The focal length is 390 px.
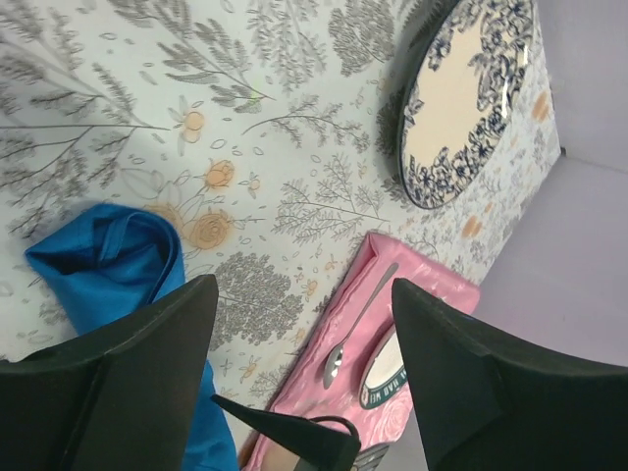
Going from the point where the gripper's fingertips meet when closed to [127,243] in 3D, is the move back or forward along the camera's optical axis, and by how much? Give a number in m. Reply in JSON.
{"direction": "forward", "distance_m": 0.061}

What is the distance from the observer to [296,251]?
328 mm

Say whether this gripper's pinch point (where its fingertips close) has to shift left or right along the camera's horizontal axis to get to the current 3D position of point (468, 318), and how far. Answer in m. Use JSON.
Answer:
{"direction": "right", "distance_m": 0.044}

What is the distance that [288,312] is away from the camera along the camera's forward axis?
1.190 feet

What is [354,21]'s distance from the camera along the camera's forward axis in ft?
0.847

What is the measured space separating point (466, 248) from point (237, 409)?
19.37 inches

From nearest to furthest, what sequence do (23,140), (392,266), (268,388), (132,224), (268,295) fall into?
(23,140) < (132,224) < (268,295) < (268,388) < (392,266)

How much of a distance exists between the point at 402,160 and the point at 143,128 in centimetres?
21.2

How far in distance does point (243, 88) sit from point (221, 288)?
14.2 centimetres

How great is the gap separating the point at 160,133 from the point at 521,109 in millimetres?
507

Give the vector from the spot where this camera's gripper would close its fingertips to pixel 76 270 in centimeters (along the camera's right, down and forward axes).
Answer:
(-11.2, -0.3, 3.9)

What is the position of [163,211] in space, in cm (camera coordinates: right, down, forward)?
(-8.4, -1.6, 22.6)

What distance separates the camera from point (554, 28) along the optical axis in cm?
45.5

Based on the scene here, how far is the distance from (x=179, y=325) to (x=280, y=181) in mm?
183

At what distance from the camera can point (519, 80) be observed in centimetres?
42.1

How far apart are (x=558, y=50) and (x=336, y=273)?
0.416 meters

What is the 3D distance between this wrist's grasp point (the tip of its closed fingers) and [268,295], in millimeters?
186

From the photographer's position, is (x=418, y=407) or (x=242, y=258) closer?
(x=418, y=407)

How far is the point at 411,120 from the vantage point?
0.339m

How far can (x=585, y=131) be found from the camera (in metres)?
0.656

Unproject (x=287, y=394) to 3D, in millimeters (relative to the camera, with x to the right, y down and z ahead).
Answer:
(-21, 166, 408)

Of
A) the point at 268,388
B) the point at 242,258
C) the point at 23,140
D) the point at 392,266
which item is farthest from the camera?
the point at 392,266

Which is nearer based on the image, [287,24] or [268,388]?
[287,24]

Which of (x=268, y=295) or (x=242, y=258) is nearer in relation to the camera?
(x=242, y=258)

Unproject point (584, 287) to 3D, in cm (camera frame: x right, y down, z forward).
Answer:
(52.9, 9.1, 72.3)

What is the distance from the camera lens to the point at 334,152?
304 millimetres

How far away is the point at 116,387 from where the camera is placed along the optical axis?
74 mm
